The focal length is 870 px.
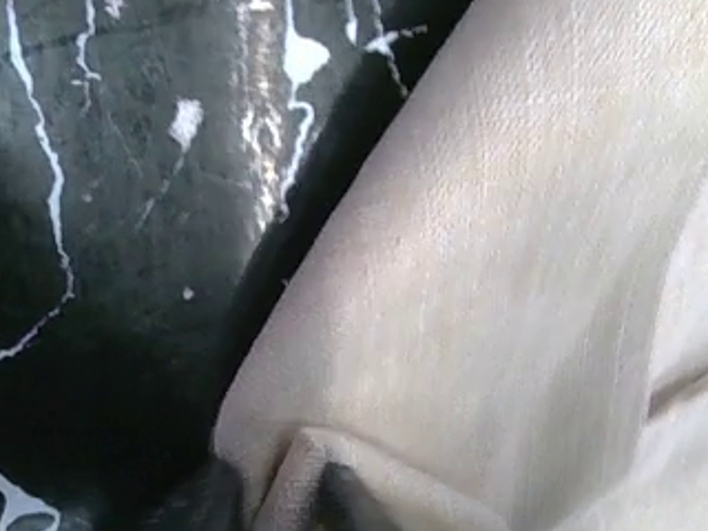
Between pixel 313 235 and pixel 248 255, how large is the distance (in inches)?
0.49

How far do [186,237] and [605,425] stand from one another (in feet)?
0.406

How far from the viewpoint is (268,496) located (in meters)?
0.145

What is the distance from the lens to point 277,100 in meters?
0.132

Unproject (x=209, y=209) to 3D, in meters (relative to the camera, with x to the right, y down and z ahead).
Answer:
(-0.022, -0.008, 0.130)

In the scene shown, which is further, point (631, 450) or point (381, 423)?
point (631, 450)

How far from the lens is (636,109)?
0.540 ft

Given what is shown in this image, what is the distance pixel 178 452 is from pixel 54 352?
3.0 centimetres

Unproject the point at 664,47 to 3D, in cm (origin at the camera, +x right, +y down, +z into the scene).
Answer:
(5.5, -3.8, 16.3)

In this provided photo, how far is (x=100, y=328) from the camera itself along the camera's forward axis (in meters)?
0.125

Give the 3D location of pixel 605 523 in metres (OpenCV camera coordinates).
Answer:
(0.066, 0.068, 0.225)

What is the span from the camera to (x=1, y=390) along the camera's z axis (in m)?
0.118

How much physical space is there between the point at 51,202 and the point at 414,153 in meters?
0.058

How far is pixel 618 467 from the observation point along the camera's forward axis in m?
0.220

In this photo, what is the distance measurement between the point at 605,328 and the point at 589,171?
0.140 feet

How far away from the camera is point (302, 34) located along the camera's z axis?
0.428 ft

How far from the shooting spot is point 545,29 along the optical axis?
0.146 meters

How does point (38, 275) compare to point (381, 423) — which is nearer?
point (38, 275)

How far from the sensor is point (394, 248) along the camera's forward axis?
0.474 feet

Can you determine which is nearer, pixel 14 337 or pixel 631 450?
pixel 14 337

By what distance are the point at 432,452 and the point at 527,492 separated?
39 mm

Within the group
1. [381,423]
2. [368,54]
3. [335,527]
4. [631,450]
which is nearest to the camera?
[335,527]

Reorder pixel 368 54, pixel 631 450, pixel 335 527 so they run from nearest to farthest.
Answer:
pixel 335 527 < pixel 368 54 < pixel 631 450
